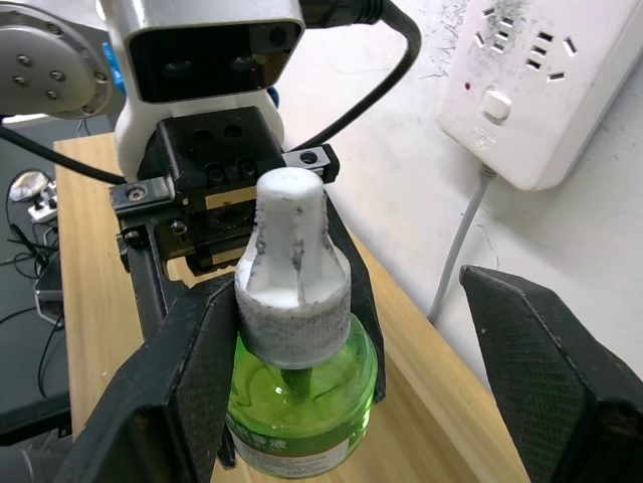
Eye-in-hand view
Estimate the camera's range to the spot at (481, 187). 263 millimetres
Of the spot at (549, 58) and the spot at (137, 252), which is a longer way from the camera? The spot at (549, 58)
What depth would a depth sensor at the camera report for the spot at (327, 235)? 85 millimetres
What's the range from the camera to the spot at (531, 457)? 73 millimetres
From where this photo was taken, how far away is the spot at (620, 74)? 170 millimetres
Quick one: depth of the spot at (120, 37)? 92 millimetres
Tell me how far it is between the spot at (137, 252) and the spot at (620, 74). 210 millimetres
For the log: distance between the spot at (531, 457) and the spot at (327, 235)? 58 millimetres
